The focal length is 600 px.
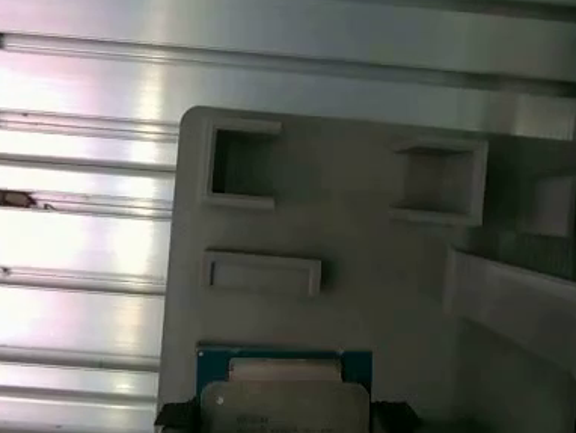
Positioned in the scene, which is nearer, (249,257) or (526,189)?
(249,257)

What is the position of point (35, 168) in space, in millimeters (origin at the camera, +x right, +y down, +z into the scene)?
(-129, -25, 295)

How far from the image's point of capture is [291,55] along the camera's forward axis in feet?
0.995

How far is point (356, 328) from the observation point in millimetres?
308

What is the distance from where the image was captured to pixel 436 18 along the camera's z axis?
0.309 m

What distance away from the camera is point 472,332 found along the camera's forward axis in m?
0.315

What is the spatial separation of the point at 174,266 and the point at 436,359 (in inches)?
5.62

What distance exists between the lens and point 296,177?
11.83 inches

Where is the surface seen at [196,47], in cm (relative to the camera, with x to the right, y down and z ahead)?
(-4.6, -8.6, 29.8)

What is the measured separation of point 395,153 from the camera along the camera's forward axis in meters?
0.304

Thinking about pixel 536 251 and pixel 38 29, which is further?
pixel 536 251

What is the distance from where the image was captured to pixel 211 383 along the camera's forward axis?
14.4cm

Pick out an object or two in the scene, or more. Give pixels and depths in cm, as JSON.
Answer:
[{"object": "grey tray", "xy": [371, 249], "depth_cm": 30.7}, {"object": "cpu", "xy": [279, 429], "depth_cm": 14.5}]

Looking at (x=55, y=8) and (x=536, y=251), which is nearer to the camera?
(x=55, y=8)

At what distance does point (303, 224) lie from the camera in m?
0.302

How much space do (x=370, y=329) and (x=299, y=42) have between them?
0.494ft

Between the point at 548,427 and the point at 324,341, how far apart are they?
0.415 ft

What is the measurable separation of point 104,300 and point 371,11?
0.202m
